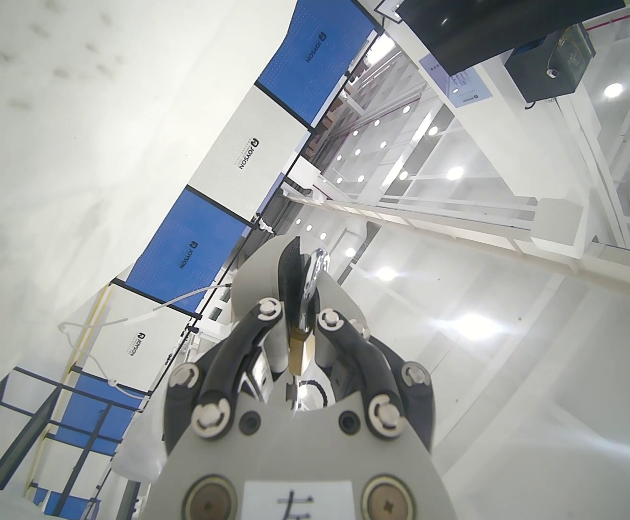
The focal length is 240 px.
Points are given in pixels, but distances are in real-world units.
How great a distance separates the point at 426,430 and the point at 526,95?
13.305 feet

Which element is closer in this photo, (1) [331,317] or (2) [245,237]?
(1) [331,317]

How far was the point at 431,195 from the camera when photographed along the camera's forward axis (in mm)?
5581

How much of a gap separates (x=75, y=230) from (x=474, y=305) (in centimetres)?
563.6

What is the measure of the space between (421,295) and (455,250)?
1.219m

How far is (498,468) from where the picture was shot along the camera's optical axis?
3.603 m

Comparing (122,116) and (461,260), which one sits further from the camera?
(461,260)

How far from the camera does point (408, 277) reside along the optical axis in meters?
5.720

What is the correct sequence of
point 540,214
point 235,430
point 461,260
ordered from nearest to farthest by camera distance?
point 235,430 → point 540,214 → point 461,260

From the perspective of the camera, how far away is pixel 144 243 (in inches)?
19.31

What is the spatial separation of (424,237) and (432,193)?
1052mm

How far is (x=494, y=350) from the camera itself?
4083 millimetres

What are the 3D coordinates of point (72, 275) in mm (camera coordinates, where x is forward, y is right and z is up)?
(239, -252, -17)

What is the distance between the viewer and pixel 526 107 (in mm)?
2611

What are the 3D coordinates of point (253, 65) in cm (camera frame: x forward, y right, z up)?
(38.4, -8.9, 32.9)

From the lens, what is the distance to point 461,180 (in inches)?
201.93

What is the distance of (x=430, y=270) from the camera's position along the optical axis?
17.634ft
